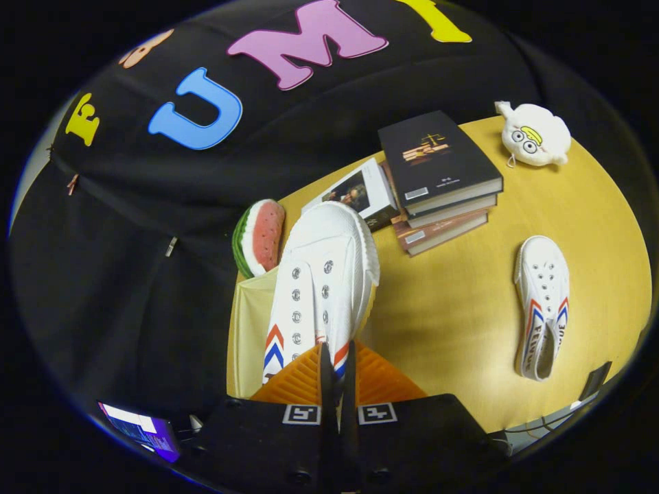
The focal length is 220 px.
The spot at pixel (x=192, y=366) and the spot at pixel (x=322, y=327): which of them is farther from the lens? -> the spot at pixel (x=192, y=366)
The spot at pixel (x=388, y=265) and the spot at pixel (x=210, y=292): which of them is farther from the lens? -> the spot at pixel (x=210, y=292)
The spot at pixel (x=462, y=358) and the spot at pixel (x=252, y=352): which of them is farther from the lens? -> the spot at pixel (x=252, y=352)
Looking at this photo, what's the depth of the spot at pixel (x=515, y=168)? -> 13.1 inches
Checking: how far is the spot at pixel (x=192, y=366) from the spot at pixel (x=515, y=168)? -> 56.2 inches
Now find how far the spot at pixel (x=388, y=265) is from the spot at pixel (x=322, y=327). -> 12.8 inches
